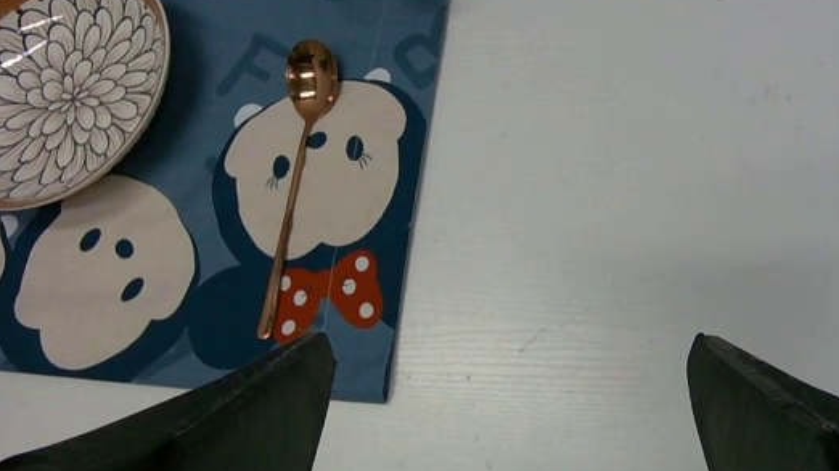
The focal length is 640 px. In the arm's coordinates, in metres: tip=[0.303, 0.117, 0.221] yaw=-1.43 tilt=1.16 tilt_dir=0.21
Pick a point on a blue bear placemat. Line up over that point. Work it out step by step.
Blue bear placemat: pixel (134, 280)
Where the gripper would land: (580, 410)
Gap right in the image ≈ -0.301 m
Gap up in the image ≈ 0.091 m
Image right, in the arm's axes = (cos(yaw), sin(yaw)) = (cos(-1.43), sin(-1.43)) = (0.140, -0.990)
Image up, in the arm's axes = (-sin(yaw), cos(yaw)) = (0.990, 0.140)
Move = gap right · image right + gap up · image up = -0.301 · (0.140, -0.990) + 0.091 · (0.990, 0.140) = (0.048, 0.311) m
New position = tip + move = (0.303, 0.117) + (0.048, 0.311) = (0.351, 0.428) m
Distance to move = √(0.048² + 0.311²) = 0.315 m
Lined up already (within 0.02 m)? 0.315 ≥ 0.02, so no
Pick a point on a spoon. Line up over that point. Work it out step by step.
Spoon: pixel (312, 68)
Where the gripper would land: (580, 410)
Gap right in the image ≈ -0.170 m
Gap up in the image ≈ 0.228 m
Image right, in the arm's axes = (cos(yaw), sin(yaw)) = (cos(-1.43), sin(-1.43)) = (0.140, -0.990)
Image up, in the arm's axes = (-sin(yaw), cos(yaw)) = (0.990, 0.140)
Move = gap right · image right + gap up · image up = -0.170 · (0.140, -0.990) + 0.228 · (0.990, 0.140) = (0.202, 0.200) m
New position = tip + move = (0.303, 0.117) + (0.202, 0.200) = (0.505, 0.317) m
Distance to move = √(0.202² + 0.200²) = 0.284 m
Lined up already (within 0.02 m)? 0.284 ≥ 0.02, so no
